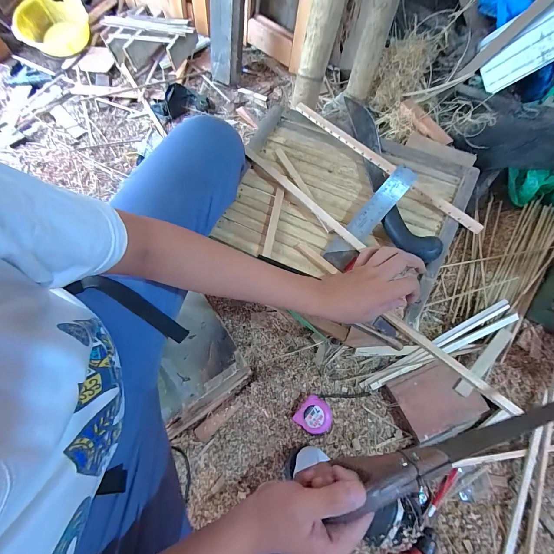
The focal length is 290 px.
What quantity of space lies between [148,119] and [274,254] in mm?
949

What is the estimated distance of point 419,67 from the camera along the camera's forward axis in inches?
35.86

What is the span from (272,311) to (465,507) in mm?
617

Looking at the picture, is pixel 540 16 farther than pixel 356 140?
Yes

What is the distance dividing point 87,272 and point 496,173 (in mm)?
1030

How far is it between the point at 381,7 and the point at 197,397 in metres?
1.196

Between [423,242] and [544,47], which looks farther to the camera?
[544,47]

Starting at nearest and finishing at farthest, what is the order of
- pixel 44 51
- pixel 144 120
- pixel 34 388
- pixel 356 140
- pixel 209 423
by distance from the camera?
pixel 34 388
pixel 356 140
pixel 209 423
pixel 144 120
pixel 44 51

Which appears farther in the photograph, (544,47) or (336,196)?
(544,47)

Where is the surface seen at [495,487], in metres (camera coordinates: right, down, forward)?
(0.488, 0.471, 0.641)

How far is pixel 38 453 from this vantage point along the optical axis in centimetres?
19.3

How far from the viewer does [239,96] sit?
3.728 feet

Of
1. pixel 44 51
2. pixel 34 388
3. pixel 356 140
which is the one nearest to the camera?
pixel 34 388

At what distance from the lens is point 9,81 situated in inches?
47.00

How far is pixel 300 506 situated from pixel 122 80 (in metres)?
1.531

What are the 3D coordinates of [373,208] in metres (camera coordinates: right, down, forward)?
(0.157, -0.112, 0.467)

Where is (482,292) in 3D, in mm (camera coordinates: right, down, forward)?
(536, 40, 749)

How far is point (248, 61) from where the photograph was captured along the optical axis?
1223mm

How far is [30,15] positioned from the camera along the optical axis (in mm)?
1164

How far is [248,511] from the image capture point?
0.286m

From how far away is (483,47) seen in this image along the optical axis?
2.856 feet

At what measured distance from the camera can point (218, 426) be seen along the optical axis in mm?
703

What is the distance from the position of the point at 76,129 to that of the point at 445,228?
4.236 feet
